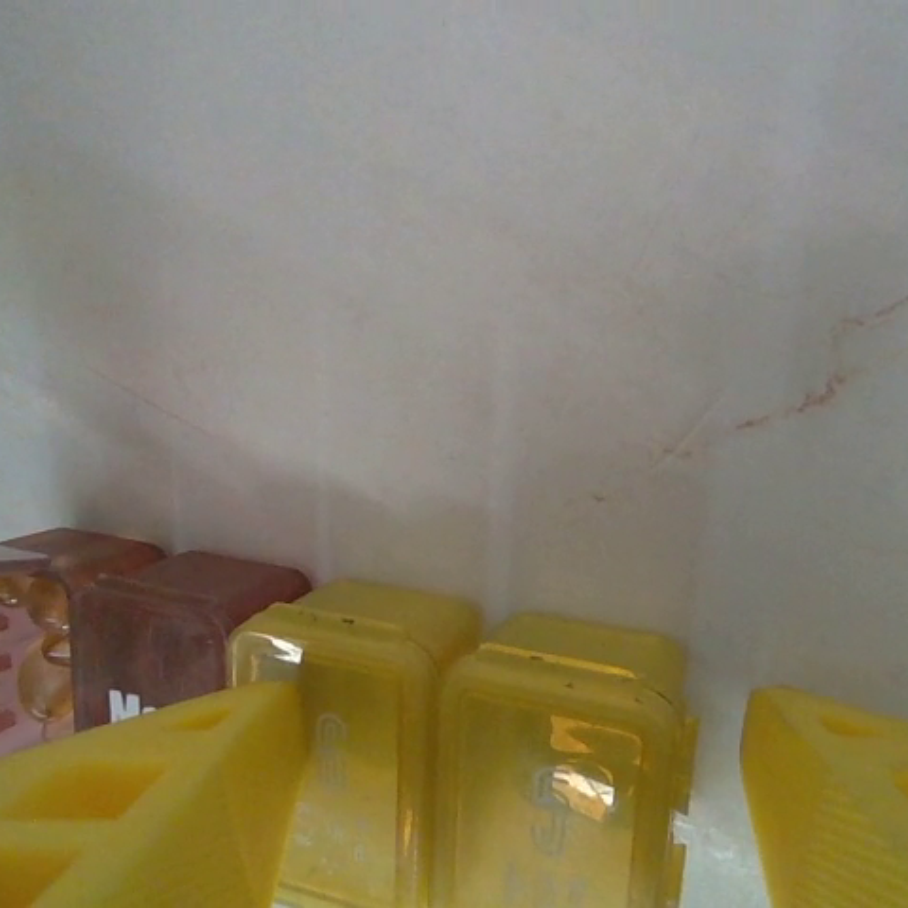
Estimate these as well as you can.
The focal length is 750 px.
- I need the offset from my fingertips to the yellow box at (366, 636) along my own left/right, up/down and forward/back axes. (in cm)
- Left: 1.9 cm, up: 1.1 cm, forward: 0.3 cm
